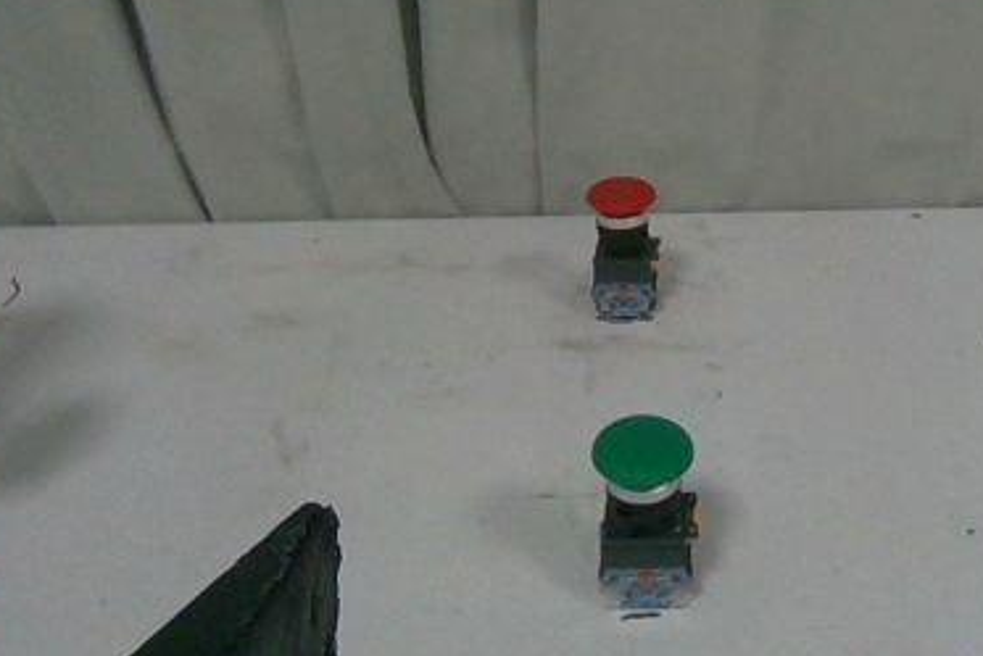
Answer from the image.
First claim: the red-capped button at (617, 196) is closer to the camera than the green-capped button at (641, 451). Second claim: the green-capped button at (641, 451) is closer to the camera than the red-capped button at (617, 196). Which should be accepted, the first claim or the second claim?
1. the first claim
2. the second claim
2.

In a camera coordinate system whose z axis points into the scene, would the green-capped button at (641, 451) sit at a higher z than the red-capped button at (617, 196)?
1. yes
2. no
2.

